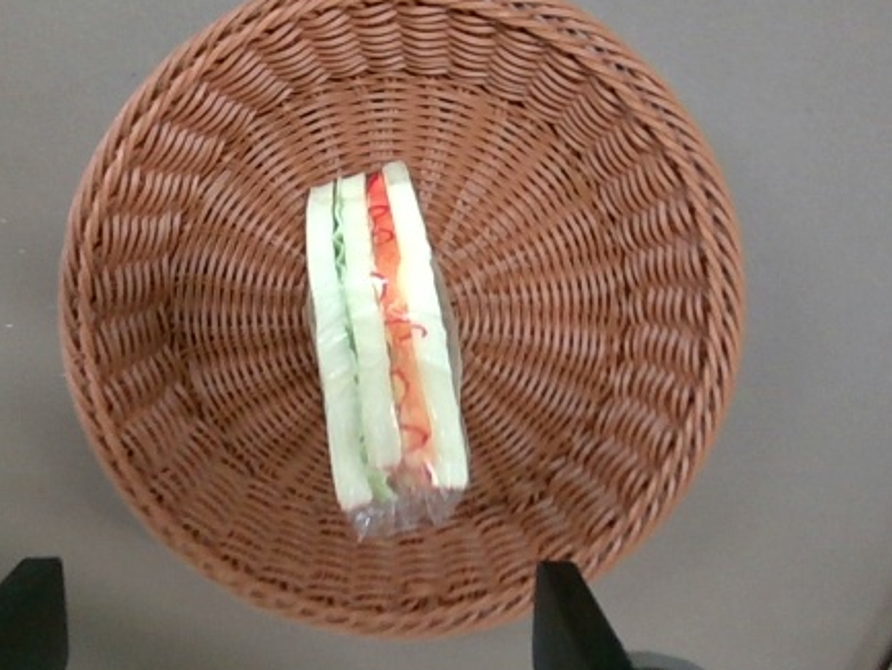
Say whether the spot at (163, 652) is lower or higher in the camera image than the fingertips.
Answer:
lower
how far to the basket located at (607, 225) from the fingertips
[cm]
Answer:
26.3 cm
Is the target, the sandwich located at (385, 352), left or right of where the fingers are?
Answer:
right
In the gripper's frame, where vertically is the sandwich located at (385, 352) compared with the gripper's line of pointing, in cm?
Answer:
up by 1.6 cm
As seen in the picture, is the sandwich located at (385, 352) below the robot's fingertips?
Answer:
no
